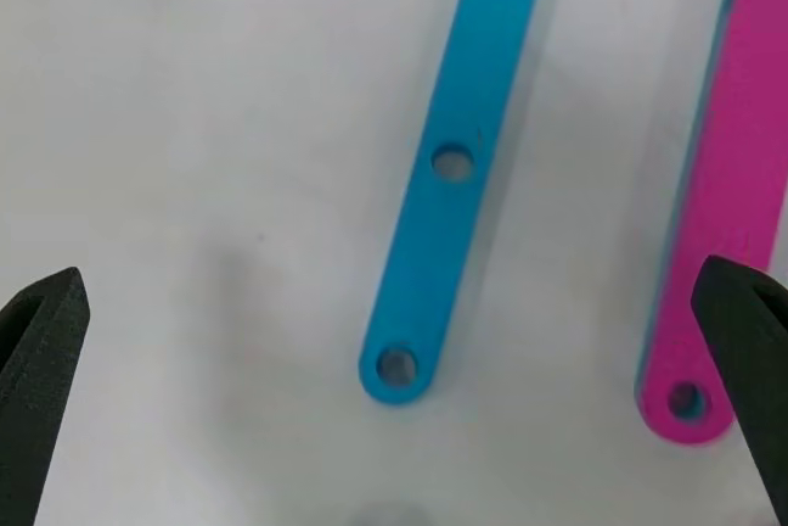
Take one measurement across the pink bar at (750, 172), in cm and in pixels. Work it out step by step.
Actual span: about 2.1 cm
Opposite edges: (694, 159), (787, 181)
Apparent span = sqrt((787 - 694)^2 + (181 - 159)^2) = 96 px
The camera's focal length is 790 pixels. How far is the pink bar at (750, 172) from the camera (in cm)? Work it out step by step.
Distance = focal length * actual span / apparent span = 790 * 2.1 / 96 = 17.3 cm
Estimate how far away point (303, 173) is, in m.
0.198
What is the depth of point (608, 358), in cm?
18.4
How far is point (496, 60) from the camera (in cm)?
19.0
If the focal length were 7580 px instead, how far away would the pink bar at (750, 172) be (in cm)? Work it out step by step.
Distance = focal length * actual span / apparent span = 7580 * 2.1 / 96 = 165.8 cm
